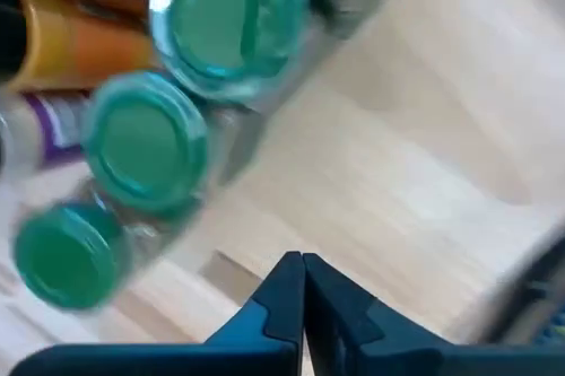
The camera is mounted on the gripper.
Q: To grasp the green lid at (74, 252), what opening width is needed in centimetres?
A: 4.5
Q: Tell me which of the green lid at (74, 252) and the green-lidded jar at (224, 40) is more distant from the lens.
A: green lid
Q: What is the true 3D distance from the green-lidded jar at (224, 40) to the green lid at (74, 252) in centimetres?
A: 9.7
